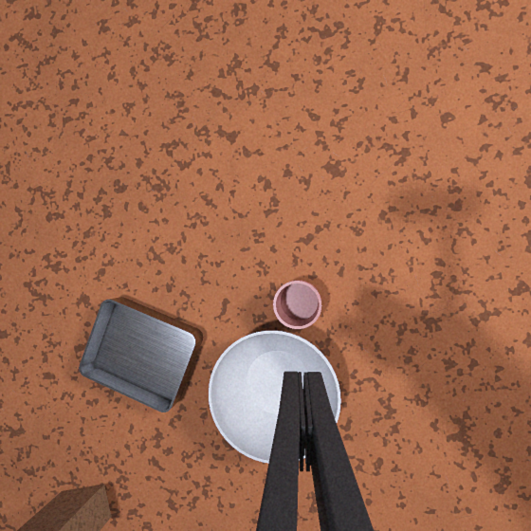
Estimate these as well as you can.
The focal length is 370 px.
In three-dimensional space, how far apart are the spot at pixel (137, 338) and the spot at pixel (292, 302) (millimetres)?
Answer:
175mm
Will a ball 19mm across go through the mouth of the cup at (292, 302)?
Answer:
yep
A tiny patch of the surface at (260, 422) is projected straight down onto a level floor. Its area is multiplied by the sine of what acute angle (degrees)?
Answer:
42°
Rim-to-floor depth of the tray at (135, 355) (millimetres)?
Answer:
23mm
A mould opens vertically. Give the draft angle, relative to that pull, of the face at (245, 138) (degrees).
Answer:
90°
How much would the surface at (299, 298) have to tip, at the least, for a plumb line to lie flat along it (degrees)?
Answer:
90°
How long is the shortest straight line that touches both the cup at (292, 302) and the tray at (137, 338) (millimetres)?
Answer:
87mm
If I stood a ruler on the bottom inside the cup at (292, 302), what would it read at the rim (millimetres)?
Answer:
33mm
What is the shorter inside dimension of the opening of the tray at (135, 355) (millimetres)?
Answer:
83mm
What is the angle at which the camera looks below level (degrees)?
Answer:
82°
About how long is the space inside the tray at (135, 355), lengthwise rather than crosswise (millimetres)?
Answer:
104mm
